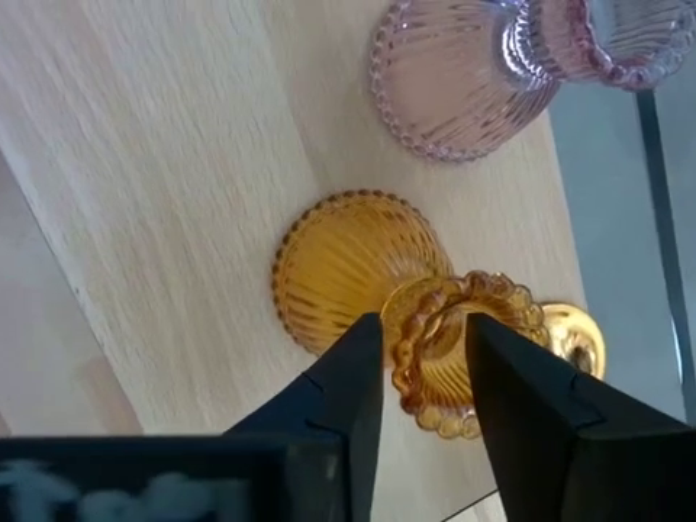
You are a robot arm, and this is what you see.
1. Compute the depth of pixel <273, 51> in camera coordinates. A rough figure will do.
Around 17cm
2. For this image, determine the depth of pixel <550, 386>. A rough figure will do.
Around 7cm
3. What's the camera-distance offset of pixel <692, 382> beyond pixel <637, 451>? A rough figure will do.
Around 160cm
